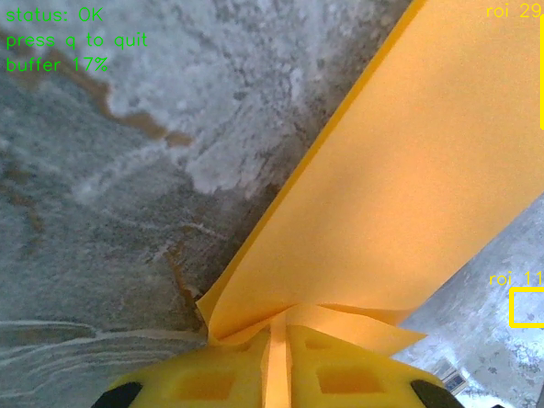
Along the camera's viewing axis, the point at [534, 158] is 115 mm out.
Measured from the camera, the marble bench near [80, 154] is 39 mm away.
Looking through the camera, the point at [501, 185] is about 115 mm away.
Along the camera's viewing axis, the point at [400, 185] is 83 mm out.
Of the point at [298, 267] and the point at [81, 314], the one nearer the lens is the point at [81, 314].
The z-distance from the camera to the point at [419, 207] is 94 mm.
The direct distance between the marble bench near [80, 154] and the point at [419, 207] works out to 81 mm.
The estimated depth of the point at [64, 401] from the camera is 65 mm.
